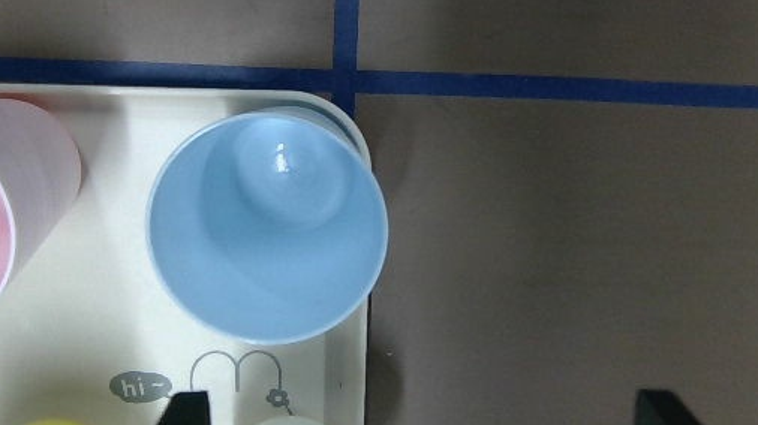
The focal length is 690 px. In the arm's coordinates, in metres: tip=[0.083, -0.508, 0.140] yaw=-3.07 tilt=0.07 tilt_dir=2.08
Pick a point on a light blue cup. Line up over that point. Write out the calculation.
Light blue cup: pixel (270, 220)
Spot straight below the gripper: (394, 222)
Gap right in the image ≈ -0.055 m
Gap up in the image ≈ 0.004 m
Image right, in the arm's axes = (cos(yaw), sin(yaw)) = (cos(-3.07), sin(-3.07)) = (-0.997, -0.072)
Image up, in the arm's axes = (-sin(yaw), cos(yaw)) = (0.072, -0.997)
Move = gap right × image right + gap up × image up = -0.055 × (-0.997, -0.072) + 0.004 × (0.072, -0.997) = (0.055, 0.000) m
Goal = tip + move = (0.083, -0.508) + (0.055, 0.000) = (0.138, -0.508) m
Distance to move = √(0.055² + 0.000²) = 0.055 m
Lined up before moving (within 0.02 m)? 0.055 ≥ 0.02, so no
